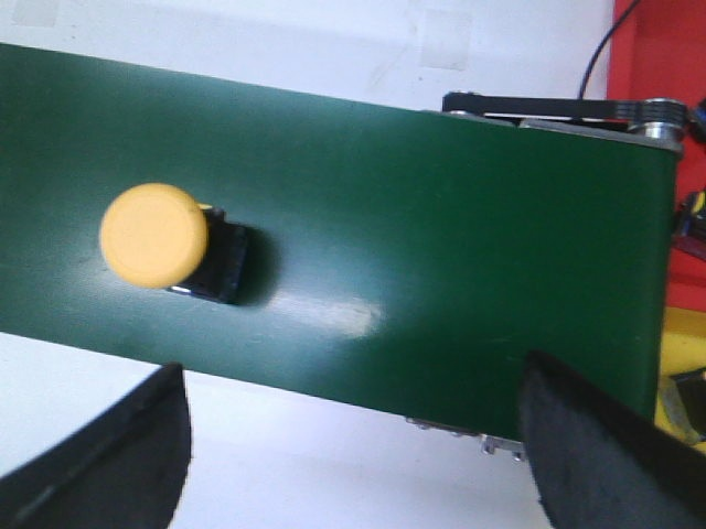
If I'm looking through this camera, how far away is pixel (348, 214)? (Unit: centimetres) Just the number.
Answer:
27
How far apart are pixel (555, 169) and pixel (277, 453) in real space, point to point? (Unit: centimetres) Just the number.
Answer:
22
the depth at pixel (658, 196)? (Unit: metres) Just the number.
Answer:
0.26
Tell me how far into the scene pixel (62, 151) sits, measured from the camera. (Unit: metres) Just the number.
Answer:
0.28
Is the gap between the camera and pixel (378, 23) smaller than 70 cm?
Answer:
Yes.
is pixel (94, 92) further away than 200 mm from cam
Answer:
Yes.
